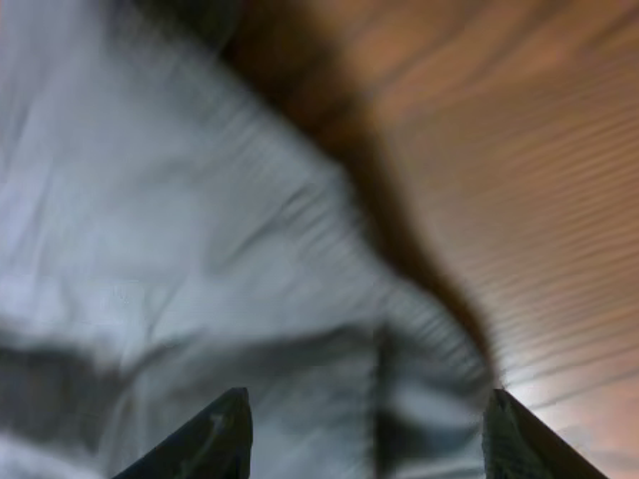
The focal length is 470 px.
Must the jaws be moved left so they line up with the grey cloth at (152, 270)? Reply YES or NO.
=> YES
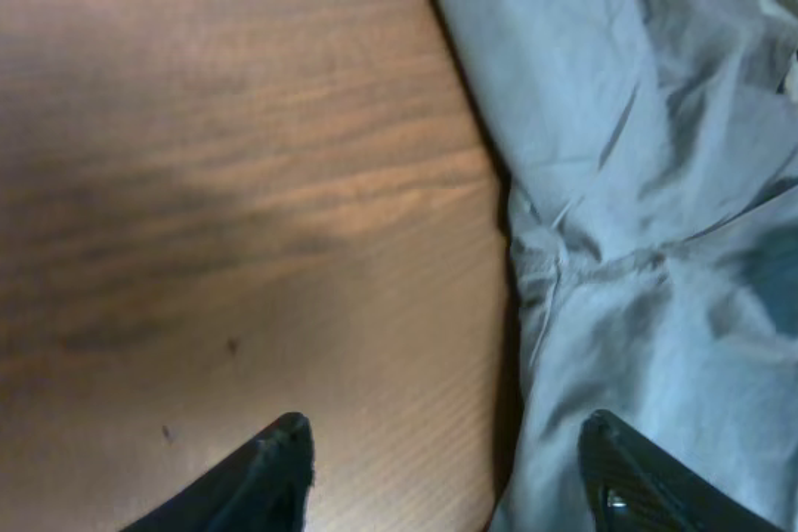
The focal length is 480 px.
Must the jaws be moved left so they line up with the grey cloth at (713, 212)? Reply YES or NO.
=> NO
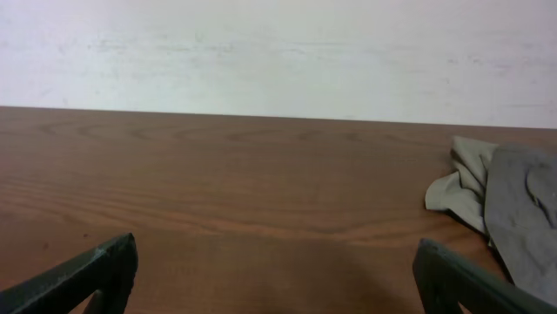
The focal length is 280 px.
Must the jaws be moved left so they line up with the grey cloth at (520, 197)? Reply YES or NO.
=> NO
